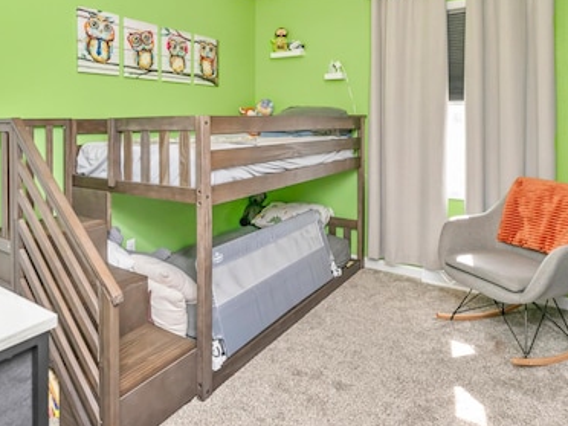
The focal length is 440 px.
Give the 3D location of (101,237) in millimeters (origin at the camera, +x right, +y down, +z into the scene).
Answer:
(-921, 120, 2125)

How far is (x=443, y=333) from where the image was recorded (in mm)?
2735

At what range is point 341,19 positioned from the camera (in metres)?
3.59

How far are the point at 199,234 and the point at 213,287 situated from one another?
1.23 ft

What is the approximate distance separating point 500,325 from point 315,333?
43.6 inches

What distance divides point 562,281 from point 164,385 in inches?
79.3

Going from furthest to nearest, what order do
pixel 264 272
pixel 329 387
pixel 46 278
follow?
pixel 264 272 → pixel 329 387 → pixel 46 278

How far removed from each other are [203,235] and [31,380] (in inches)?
46.1

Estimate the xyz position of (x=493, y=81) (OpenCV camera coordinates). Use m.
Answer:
(1.42, -0.91, 3.10)

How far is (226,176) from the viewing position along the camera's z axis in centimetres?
207

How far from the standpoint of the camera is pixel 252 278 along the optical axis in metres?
2.50

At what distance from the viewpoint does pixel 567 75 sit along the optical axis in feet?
9.72

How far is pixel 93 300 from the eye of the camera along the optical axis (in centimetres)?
155

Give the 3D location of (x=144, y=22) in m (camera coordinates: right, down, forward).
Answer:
(-0.98, -1.34, 2.85)

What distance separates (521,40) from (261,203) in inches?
91.6

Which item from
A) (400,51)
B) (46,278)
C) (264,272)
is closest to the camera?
(46,278)

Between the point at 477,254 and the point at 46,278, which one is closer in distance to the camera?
the point at 46,278

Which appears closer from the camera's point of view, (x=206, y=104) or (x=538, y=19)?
(x=538, y=19)

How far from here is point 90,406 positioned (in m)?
1.61

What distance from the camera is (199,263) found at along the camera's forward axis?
199 centimetres

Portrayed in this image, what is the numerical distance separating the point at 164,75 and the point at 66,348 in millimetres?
2115

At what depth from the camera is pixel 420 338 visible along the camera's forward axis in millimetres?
2671
